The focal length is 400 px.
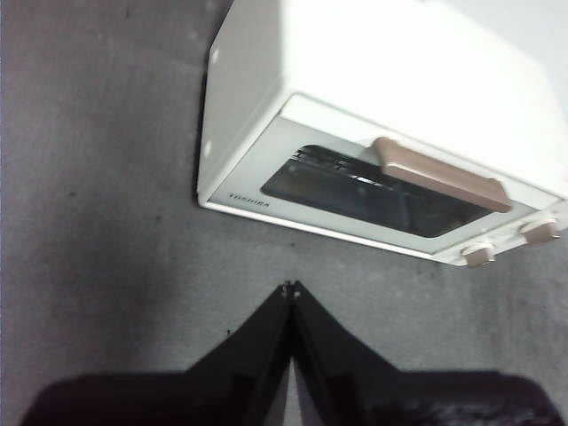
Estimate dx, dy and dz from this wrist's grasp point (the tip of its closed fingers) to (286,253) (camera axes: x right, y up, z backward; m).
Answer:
(-0.006, -0.013, -0.311)

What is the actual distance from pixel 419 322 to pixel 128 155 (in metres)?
0.378

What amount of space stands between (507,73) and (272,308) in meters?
0.419

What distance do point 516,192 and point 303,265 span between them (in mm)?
217

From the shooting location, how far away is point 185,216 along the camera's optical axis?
15.36 inches

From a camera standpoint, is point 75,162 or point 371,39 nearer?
point 371,39

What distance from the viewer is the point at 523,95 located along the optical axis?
0.411 meters

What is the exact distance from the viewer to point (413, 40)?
339mm

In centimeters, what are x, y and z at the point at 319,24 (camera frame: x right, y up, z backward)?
(2.0, 13.1, -28.0)

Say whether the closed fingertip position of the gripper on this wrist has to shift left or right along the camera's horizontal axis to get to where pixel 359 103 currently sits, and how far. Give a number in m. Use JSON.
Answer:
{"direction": "right", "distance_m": 0.044}

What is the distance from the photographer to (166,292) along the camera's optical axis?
0.351 metres

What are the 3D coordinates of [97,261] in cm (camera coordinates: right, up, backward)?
(-15.9, -3.9, -33.3)

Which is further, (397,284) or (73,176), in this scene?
(397,284)

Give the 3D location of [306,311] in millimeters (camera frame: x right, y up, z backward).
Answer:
(4, -26, -105)

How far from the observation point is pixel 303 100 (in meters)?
0.251

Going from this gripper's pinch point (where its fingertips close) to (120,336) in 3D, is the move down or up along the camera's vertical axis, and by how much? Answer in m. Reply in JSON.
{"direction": "down", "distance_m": 0.068}

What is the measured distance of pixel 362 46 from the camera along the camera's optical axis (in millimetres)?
296

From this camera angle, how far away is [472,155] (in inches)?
12.18

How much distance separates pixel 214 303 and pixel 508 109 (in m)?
0.328

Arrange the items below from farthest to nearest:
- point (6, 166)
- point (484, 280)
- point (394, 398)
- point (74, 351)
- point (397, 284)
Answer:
point (484, 280)
point (397, 284)
point (6, 166)
point (74, 351)
point (394, 398)

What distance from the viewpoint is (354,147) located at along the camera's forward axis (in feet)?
0.972

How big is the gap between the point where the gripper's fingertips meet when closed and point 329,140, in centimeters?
18.7

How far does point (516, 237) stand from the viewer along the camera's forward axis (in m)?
0.452

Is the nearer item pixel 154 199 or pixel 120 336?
pixel 120 336

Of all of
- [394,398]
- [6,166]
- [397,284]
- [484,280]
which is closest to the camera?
[394,398]

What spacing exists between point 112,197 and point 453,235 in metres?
0.356

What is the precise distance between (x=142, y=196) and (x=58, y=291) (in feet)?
0.355
